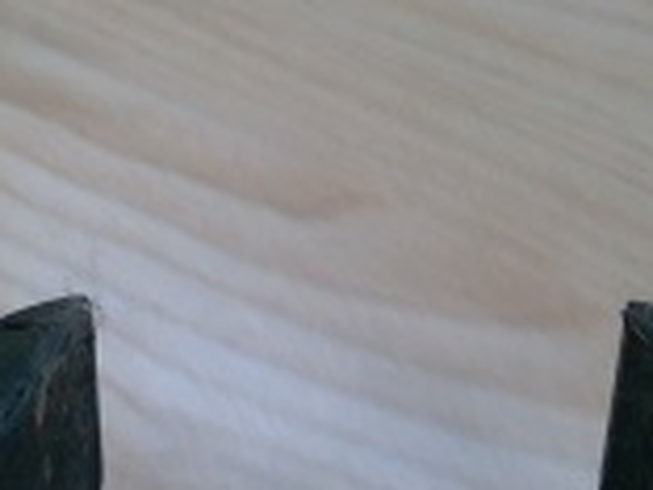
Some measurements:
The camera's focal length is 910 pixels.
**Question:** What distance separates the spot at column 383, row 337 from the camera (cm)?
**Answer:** 17.3 cm

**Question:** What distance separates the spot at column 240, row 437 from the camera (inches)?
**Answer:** 6.2 in

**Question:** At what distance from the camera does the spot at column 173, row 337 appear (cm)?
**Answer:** 16.8 cm

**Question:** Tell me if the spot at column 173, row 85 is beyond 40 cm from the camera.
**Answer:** no

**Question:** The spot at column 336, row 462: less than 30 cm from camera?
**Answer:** yes

